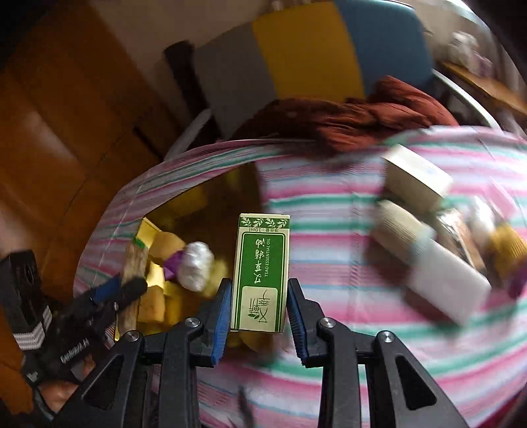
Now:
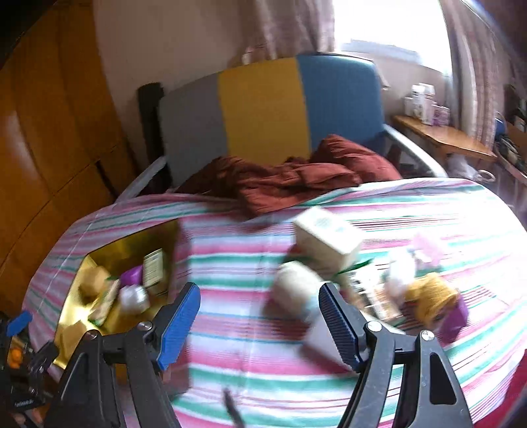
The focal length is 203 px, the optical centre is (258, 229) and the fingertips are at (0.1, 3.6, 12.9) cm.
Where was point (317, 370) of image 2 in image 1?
[421, 318]
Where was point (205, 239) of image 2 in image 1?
[284, 182]
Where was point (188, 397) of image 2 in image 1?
[288, 359]
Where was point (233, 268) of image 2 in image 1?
[323, 210]
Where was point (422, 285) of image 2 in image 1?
[500, 237]
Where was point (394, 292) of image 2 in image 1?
[479, 240]
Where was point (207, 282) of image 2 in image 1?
[297, 227]
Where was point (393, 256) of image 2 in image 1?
[472, 203]
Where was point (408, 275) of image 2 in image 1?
[489, 225]
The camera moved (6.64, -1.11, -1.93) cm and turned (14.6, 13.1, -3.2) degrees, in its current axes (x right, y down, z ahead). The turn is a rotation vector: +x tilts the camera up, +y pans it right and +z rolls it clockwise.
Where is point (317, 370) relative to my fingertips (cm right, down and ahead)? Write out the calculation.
In image 1: (421, 318)
Lens distortion: too large to triangulate
Depth by eye ≈ 17.6 cm
Right of the camera ≈ 6.4 cm
Down from the camera ≈ 15.4 cm
From the fingertips = (right, down, depth) - fingertips = (6.4, 15.4, 17.6) - (0.1, 3.6, 12.9) = (6.3, 11.8, 4.7) cm
Between the fingers? no
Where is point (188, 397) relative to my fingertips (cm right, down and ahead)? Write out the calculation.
In image 1: (288, 359)
Lens distortion: too large to triangulate
Depth by eye ≈ 16.4 cm
Right of the camera ≈ -8.2 cm
Down from the camera ≈ 19.4 cm
From the fingertips = (right, down, depth) - fingertips = (-8.2, 19.4, 16.4) - (0.1, 3.6, 12.9) = (-8.3, 15.8, 3.5) cm
Between the fingers? no
